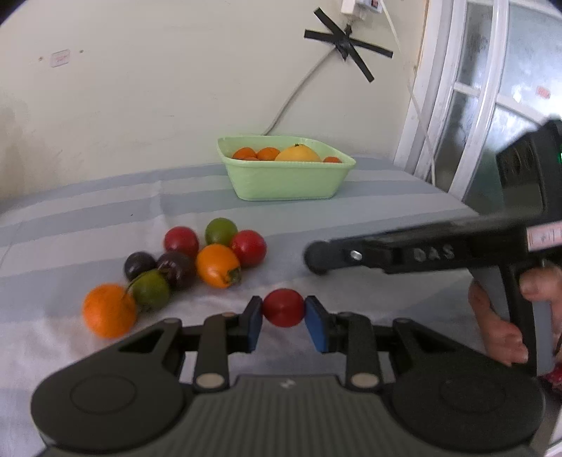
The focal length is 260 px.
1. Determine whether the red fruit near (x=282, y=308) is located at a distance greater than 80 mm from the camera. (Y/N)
Y
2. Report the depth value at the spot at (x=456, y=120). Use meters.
0.498 m
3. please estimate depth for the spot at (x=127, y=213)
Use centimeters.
25.9 cm
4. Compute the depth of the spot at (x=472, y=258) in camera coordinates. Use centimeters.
10.2 cm
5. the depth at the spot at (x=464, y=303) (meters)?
0.208 m
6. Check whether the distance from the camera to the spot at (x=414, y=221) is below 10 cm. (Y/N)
N
